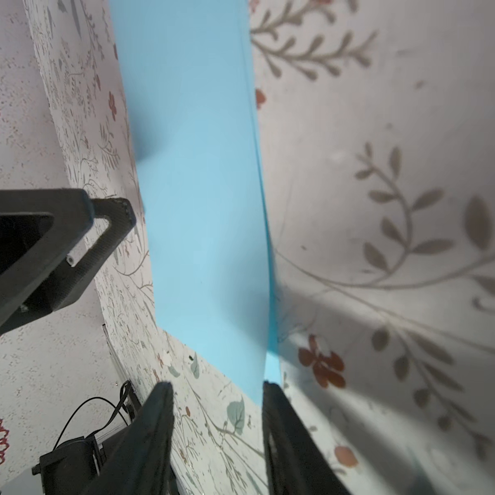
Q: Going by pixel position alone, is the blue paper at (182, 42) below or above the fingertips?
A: above
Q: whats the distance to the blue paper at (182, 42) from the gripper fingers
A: 0.121m
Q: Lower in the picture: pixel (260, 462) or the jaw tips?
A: pixel (260, 462)
